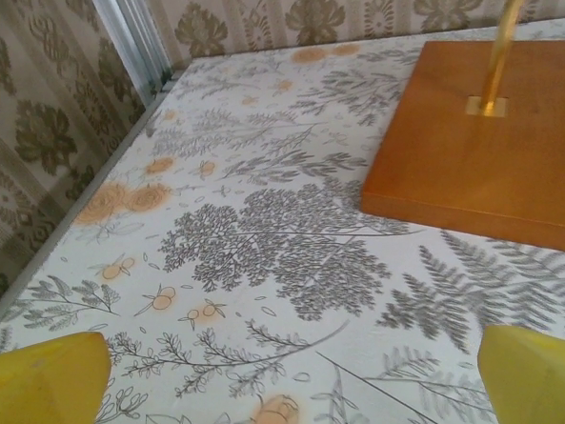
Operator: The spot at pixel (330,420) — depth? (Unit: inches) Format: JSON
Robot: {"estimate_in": 6.0}
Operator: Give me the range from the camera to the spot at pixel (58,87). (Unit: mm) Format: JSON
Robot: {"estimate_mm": 357}
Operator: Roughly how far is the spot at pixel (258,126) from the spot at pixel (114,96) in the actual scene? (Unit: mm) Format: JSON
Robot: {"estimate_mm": 215}
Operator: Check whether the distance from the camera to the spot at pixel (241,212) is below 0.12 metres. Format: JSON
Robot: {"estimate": false}
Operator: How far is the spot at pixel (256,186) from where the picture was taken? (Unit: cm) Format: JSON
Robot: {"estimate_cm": 26.9}
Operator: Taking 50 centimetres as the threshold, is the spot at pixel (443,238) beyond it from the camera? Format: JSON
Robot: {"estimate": false}
